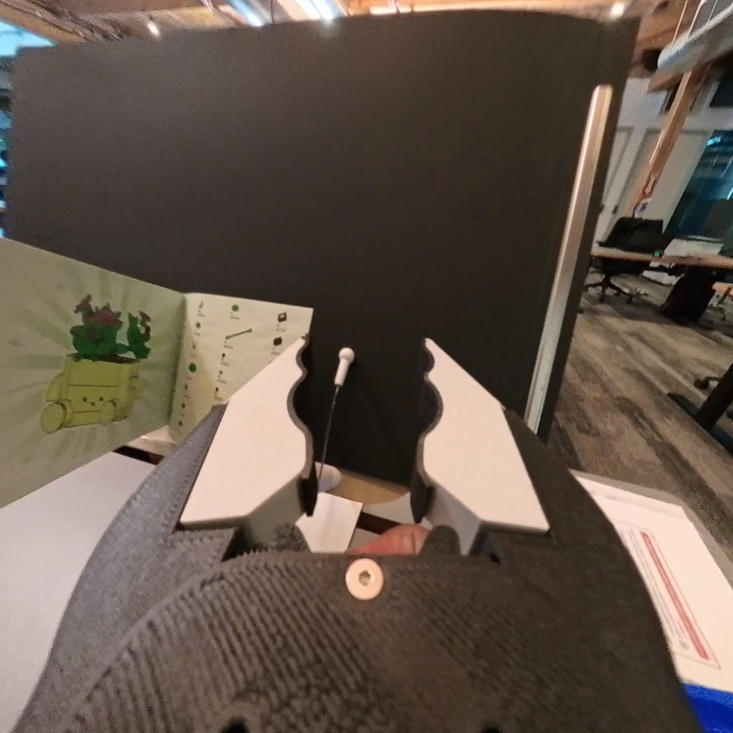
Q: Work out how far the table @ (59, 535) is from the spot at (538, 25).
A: 54.8 centimeters
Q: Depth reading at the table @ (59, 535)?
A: 30.2 centimeters
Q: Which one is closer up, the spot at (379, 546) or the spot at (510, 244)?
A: The spot at (510, 244)
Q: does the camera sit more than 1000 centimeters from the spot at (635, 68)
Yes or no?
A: No
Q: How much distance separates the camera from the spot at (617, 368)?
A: 228.8 centimeters
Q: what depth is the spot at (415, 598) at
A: 4.8 centimeters
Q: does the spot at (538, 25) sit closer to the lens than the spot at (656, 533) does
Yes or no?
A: Yes
